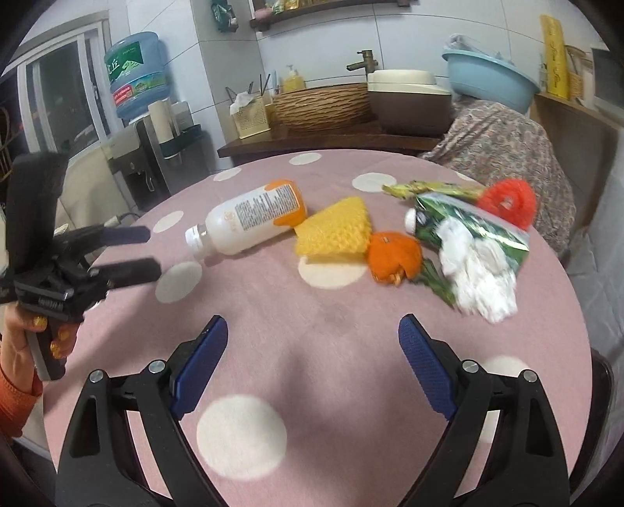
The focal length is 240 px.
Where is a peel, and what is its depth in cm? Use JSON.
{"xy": [394, 254], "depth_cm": 20.2}
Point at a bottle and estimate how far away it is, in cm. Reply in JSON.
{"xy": [254, 218], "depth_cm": 24.9}
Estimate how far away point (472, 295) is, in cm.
15.8
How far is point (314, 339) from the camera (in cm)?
18.2
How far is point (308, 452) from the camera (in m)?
0.12
